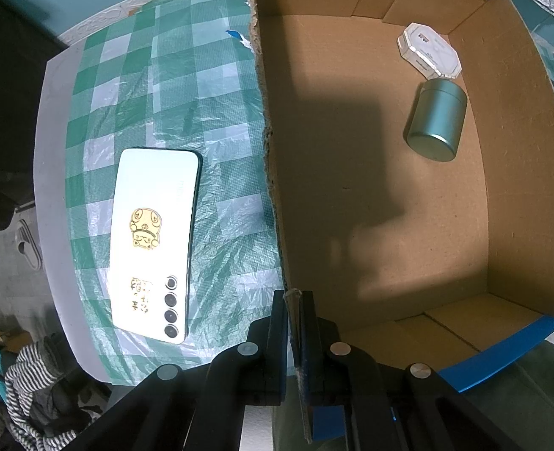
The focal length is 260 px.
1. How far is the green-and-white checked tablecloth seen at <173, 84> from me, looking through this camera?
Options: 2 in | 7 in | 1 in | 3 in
7 in
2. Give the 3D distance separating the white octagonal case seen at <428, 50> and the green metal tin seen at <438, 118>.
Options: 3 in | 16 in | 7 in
3 in
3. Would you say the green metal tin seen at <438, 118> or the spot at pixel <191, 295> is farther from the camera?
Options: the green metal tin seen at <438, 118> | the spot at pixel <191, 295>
the spot at pixel <191, 295>
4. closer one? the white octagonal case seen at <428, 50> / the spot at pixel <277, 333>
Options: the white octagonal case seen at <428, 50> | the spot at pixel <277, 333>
the spot at pixel <277, 333>
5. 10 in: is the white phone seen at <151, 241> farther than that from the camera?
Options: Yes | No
No
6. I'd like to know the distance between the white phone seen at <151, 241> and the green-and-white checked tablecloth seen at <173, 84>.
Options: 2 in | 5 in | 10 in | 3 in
5 in
